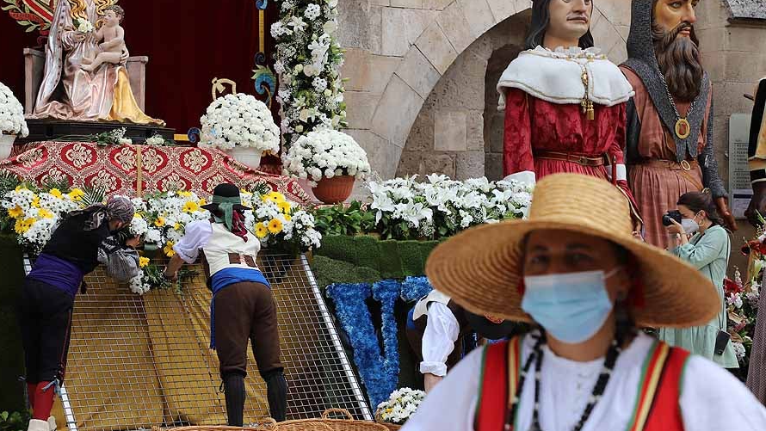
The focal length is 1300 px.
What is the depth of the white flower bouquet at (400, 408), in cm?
613.7
